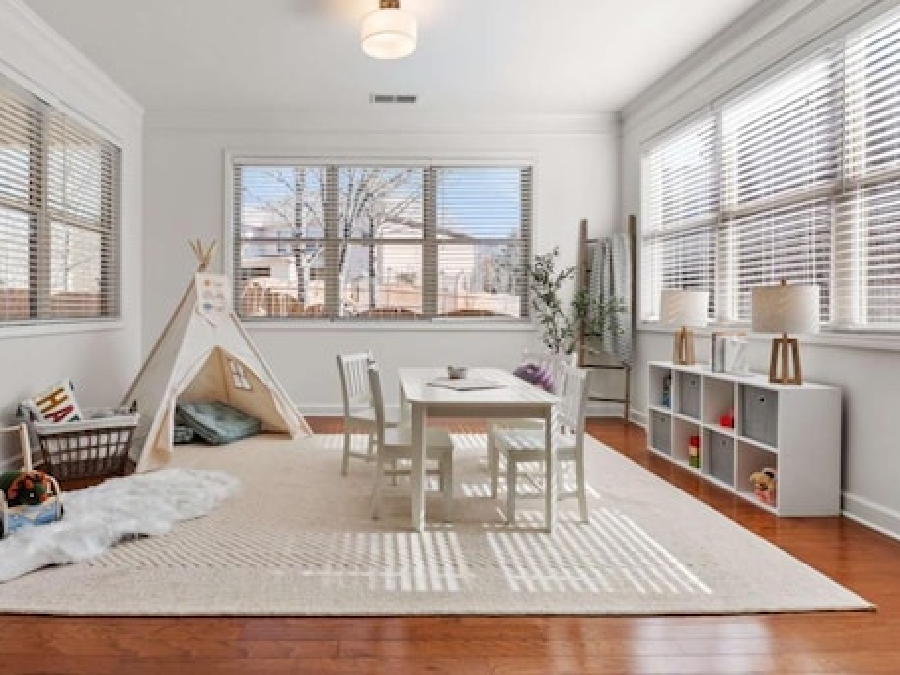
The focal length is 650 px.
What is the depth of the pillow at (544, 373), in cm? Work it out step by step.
Edge pixels: (514, 368), (563, 387)
Physical size ≈ 31.9 cm
Apparent size = √((563 − 514)² + (387 − 368)²) = 53 px
Distance = focal length × physical size ÷ apparent size = 650 × 31.9 ÷ 53 = 391.2 cm
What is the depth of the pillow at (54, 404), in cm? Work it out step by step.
Edge pixels: (18, 406), (80, 406)
Physical size ≈ 38.1 cm
Apparent size = 80 − 18 = 62 px
Distance = focal length × physical size ÷ apparent size = 650 × 38.1 ÷ 62 = 399.4 cm
